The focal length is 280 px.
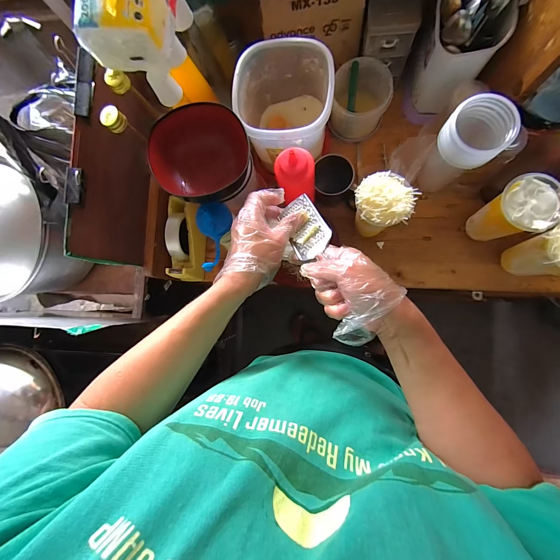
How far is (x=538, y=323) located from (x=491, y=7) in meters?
1.504

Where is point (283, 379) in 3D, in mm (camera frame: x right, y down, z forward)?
(5, 122, 343)

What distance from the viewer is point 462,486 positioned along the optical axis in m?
0.224

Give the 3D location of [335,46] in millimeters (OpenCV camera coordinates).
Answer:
(111, -464, 556)

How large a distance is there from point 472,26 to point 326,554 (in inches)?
25.82

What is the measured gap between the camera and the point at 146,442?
0.741ft

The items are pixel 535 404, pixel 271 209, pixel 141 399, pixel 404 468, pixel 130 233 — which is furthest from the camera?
pixel 535 404

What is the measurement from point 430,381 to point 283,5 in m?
0.640

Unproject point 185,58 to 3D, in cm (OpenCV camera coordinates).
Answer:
(-14.5, -34.1, 43.0)

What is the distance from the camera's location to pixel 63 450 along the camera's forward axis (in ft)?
0.799

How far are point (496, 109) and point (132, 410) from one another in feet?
2.085

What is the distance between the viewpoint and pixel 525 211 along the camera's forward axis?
1.431 feet

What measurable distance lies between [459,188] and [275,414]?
0.591 metres

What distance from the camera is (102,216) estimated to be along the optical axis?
0.459 metres

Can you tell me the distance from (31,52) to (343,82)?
0.633 metres

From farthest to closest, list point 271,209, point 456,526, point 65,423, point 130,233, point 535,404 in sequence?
1. point 535,404
2. point 130,233
3. point 271,209
4. point 65,423
5. point 456,526

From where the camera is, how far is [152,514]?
17.4 cm

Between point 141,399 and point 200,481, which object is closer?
point 200,481

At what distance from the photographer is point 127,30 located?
332 mm

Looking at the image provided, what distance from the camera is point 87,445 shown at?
259 millimetres

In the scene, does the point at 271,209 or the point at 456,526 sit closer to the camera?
the point at 456,526

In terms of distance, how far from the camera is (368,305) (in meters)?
0.287

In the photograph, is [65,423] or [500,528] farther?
[65,423]
